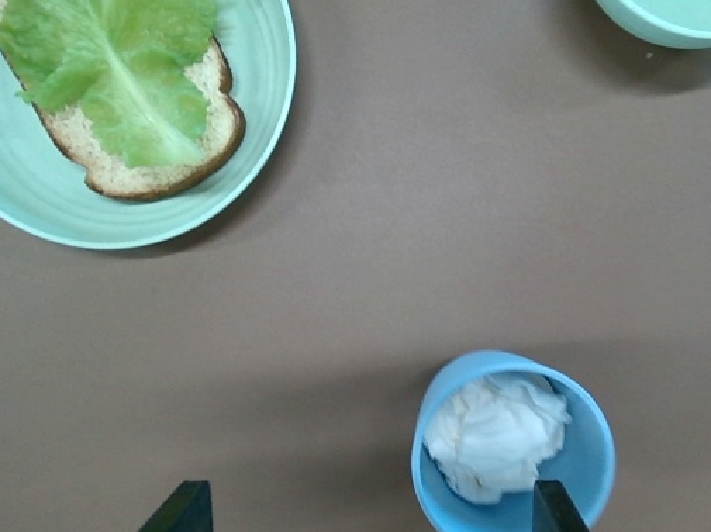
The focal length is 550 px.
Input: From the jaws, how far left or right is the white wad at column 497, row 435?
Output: Roughly 52 mm right.
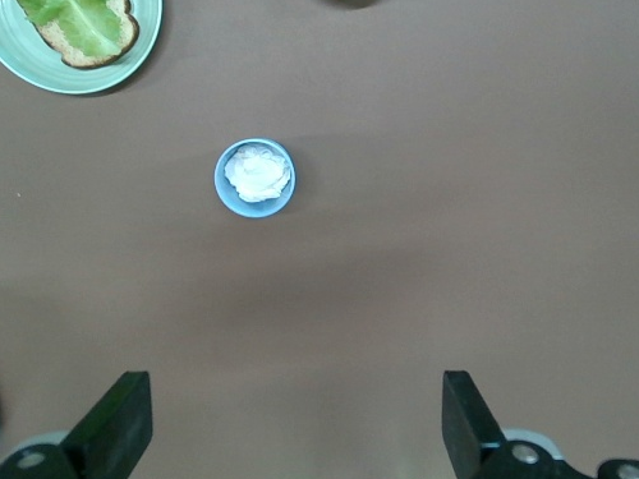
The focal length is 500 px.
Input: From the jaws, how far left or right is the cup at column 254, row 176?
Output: Roughly 71 mm left.
